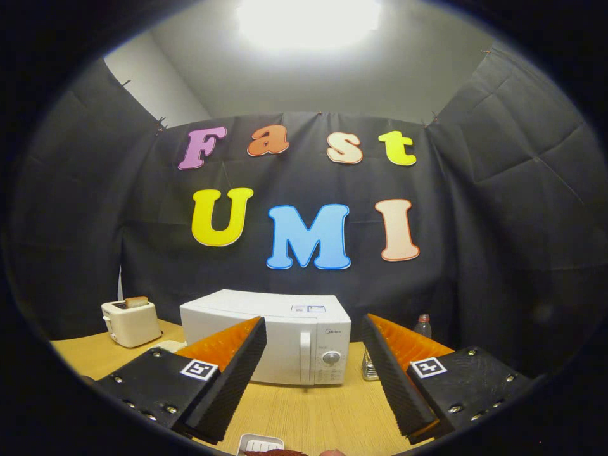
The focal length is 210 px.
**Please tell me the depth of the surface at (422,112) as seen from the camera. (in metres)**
1.775

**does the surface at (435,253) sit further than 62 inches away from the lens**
No.

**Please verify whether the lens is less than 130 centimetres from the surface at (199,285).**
Yes.

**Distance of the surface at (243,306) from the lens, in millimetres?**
439

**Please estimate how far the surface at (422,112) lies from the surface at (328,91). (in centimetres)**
112.7

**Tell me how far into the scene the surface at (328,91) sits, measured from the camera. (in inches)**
73.2

